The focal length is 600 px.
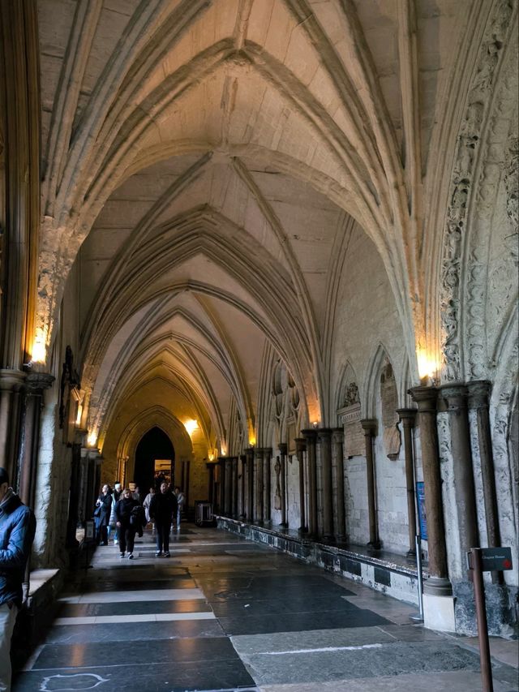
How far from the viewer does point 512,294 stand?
552 centimetres

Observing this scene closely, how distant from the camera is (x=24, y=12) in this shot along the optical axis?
520 centimetres

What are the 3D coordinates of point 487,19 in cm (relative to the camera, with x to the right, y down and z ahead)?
(214, -306, 560)

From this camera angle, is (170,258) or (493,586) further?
(170,258)

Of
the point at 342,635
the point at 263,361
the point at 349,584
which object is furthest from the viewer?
the point at 263,361

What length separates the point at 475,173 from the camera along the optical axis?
20.0 ft

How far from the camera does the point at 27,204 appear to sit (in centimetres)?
590

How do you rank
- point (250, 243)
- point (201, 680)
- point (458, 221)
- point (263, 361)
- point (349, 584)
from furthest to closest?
point (263, 361) → point (250, 243) → point (349, 584) → point (458, 221) → point (201, 680)

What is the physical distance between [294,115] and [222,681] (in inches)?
255

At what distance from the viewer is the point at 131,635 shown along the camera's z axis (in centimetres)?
510

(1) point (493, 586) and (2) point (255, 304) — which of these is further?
(2) point (255, 304)

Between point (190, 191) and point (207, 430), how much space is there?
50.4ft

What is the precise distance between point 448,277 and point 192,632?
4.29m

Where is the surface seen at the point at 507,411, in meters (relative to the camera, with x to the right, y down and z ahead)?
(2.31, 0.61, 5.57)

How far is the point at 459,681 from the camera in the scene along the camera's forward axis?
3926 millimetres

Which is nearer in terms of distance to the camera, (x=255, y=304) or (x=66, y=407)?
(x=66, y=407)

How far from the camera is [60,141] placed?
19.9 ft

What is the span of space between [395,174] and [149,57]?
119 inches

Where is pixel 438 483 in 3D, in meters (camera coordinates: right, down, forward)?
(1.83, 1.41, 6.11)

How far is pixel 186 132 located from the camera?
8.44 metres

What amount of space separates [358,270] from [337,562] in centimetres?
477

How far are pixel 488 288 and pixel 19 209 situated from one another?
4.69 meters

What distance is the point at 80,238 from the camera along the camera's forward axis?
263 inches
